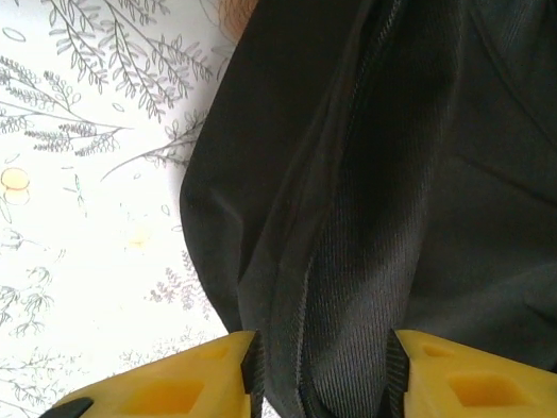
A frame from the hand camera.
Required end-effector translation to the fabric at (106, 39)?
[A] right by 98 millimetres, down by 55 millimetres, forward by 128 millimetres
[B] right by 98 millimetres, up by 55 millimetres, forward by 128 millimetres
[C] left by 98 millimetres, down by 55 millimetres, forward by 128 millimetres
[D] left by 98 millimetres, up by 55 millimetres, forward by 128 millimetres
Answer: [D] left by 98 millimetres, up by 55 millimetres, forward by 128 millimetres
In the direction the gripper is pointing, how far off is the backpack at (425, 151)?
[A] 83 millimetres
[B] 52 millimetres
Answer: [B] 52 millimetres
Is my end effector aligned on the backpack inside 20 millimetres?
[A] No
[B] Yes
Answer: [A] No
